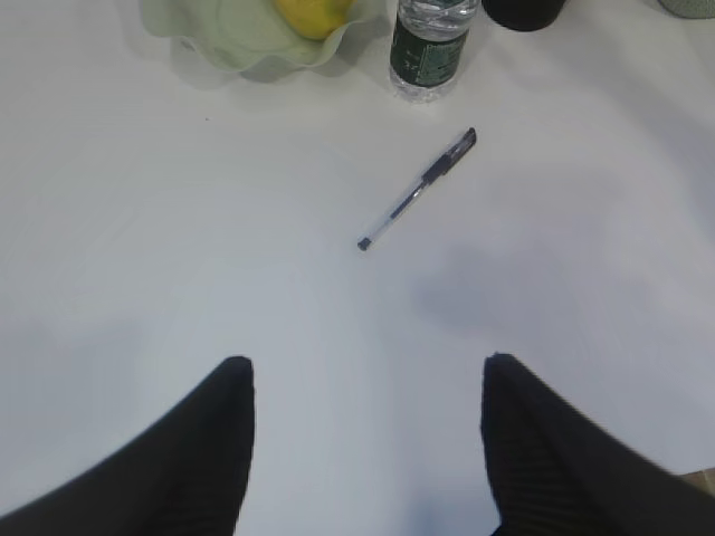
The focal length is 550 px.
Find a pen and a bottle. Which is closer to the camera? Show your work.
Pen: pixel (453, 155), depth ≈ 47.4 cm
Bottle: pixel (430, 27), depth ≈ 41.4 cm
Comparison: 41.4 < 47.4
Closer: bottle
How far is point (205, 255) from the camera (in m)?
0.44
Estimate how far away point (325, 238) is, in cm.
44.7
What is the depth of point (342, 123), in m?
0.49
